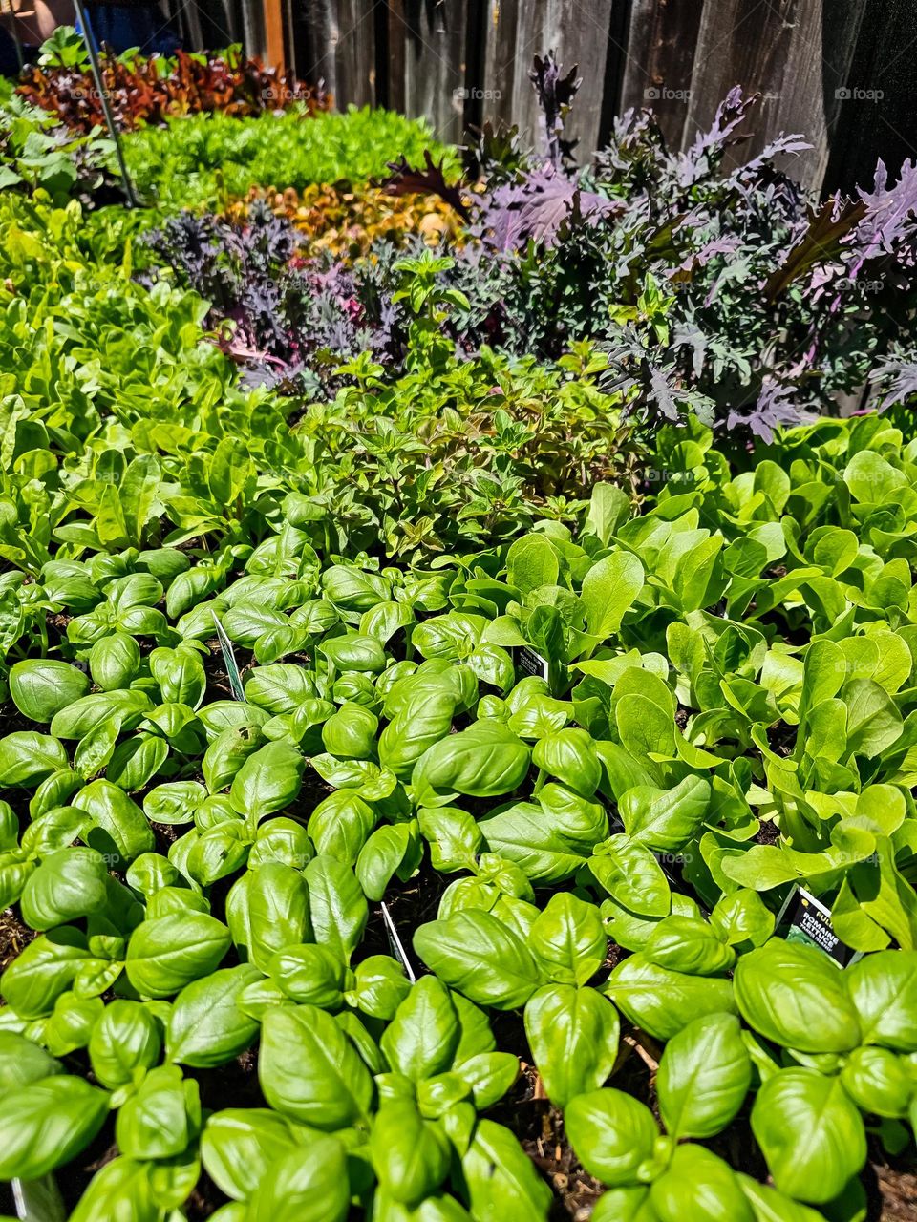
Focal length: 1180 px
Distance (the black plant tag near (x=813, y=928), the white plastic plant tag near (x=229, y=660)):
34 cm
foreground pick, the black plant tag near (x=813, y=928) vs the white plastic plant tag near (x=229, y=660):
the black plant tag
